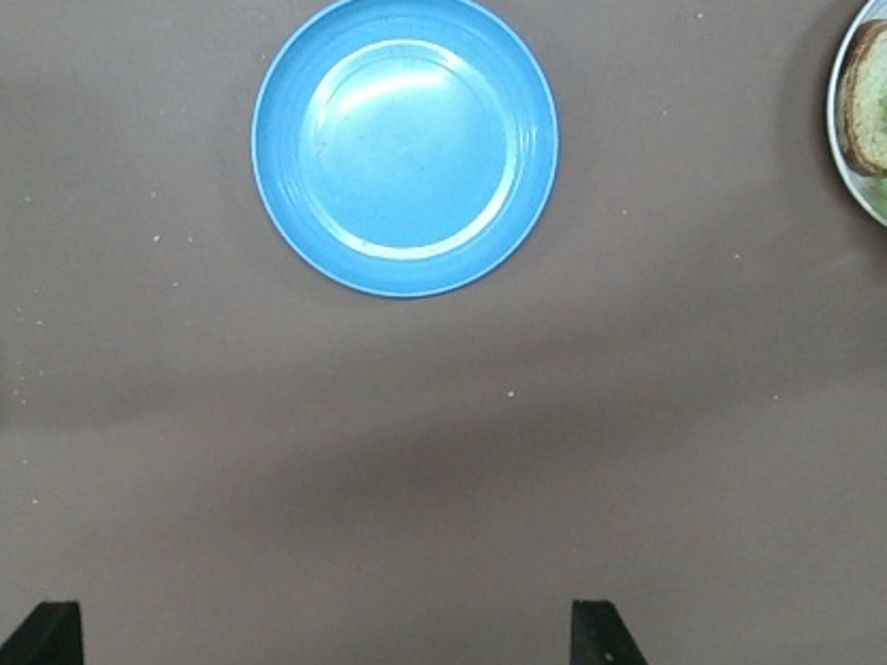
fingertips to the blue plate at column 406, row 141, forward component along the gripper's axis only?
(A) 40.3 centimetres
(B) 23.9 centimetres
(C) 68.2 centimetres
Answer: A
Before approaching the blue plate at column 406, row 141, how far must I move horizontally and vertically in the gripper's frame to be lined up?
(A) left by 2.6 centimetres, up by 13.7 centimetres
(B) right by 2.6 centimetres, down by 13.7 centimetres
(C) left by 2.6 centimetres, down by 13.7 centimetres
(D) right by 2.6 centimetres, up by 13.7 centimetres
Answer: D
